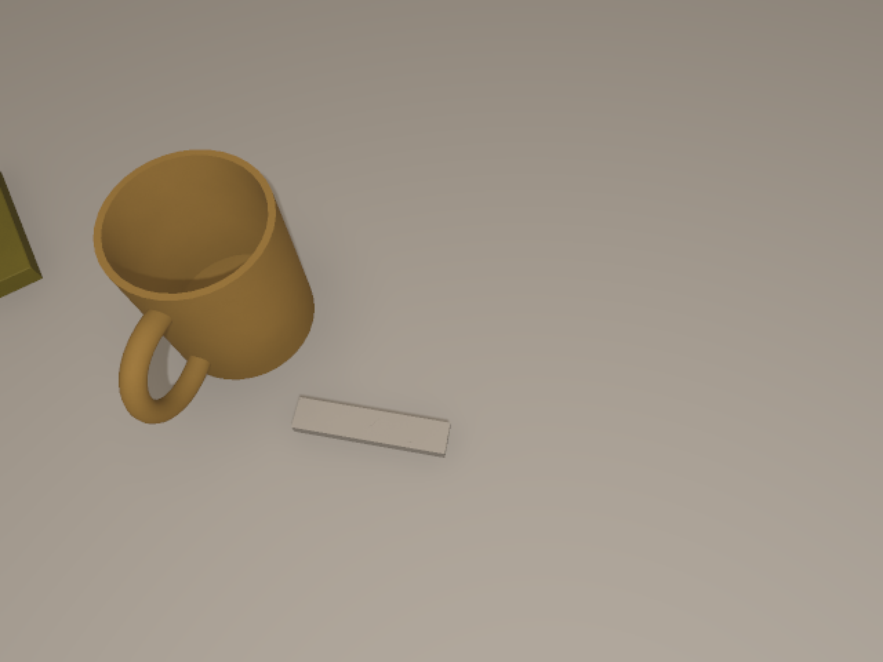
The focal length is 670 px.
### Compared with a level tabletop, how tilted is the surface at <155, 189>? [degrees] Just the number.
90

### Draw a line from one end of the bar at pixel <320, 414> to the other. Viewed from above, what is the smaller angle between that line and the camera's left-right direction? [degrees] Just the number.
10

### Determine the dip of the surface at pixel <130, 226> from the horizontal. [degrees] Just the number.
90

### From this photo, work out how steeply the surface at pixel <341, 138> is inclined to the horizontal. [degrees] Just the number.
0

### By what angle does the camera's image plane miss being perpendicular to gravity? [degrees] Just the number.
25

